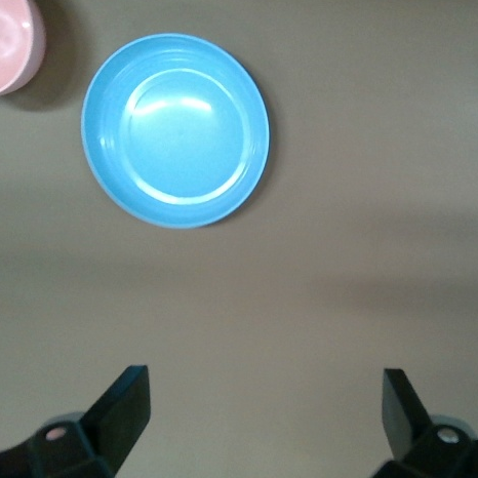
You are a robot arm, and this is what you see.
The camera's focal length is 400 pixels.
> Camera frame question: should the TCP go up or down to point at the blue plate seen at (x=175, y=119)?
up
> How deep is the blue plate seen at (x=175, y=119) relative to the fingertips, in the gripper's pointing direction, in cm?
28.4
> Relative to my fingertips, how far to the side is the blue plate seen at (x=175, y=119), in cm? Count right as positive.
-11.6
